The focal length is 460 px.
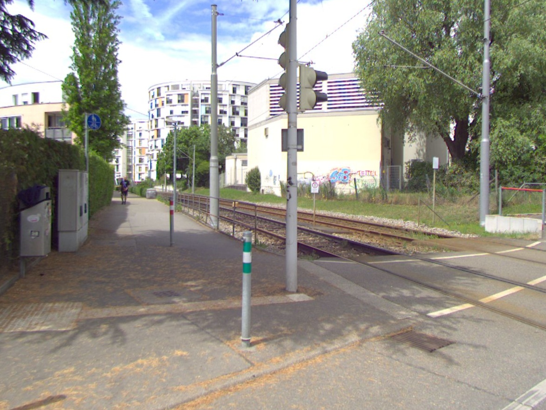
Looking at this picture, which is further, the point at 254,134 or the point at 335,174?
the point at 254,134

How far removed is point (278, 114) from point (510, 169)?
67.9 ft

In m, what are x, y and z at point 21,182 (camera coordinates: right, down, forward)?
(-3.38, -0.29, 6.15)

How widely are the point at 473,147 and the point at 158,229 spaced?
29414 millimetres

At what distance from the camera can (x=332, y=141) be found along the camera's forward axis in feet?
130

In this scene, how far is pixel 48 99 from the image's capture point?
4655cm

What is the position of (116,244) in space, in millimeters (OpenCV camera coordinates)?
(-3021, 738, 8935)

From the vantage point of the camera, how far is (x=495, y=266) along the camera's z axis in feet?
27.4

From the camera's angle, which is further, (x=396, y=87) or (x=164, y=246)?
(x=396, y=87)

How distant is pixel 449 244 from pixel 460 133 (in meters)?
25.3

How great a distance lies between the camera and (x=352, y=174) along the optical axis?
3903 centimetres

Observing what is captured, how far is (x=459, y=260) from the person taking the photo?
900 centimetres

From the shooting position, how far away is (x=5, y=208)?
5471 millimetres

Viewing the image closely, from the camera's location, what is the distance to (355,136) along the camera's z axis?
3879cm

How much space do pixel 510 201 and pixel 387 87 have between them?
14.3 metres

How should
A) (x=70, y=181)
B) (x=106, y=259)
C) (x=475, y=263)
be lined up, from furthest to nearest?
(x=475, y=263), (x=70, y=181), (x=106, y=259)

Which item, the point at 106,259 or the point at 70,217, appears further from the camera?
the point at 70,217

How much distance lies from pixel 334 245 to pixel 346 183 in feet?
89.3

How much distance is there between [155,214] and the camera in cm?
1725

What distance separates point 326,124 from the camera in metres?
39.7

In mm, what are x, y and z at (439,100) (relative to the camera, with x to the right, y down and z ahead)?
(11191, -6740, 31136)

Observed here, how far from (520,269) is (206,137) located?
230 ft

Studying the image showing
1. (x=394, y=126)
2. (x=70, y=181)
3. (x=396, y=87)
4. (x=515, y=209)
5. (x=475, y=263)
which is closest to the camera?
(x=70, y=181)
